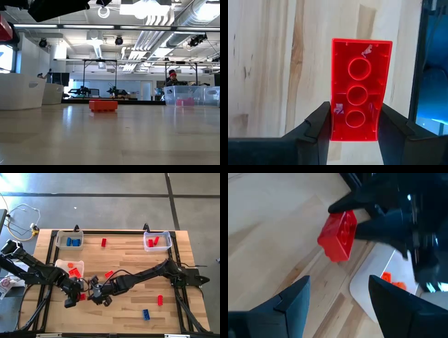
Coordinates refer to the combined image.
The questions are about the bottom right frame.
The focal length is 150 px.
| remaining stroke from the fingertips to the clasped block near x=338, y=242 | 5 cm |
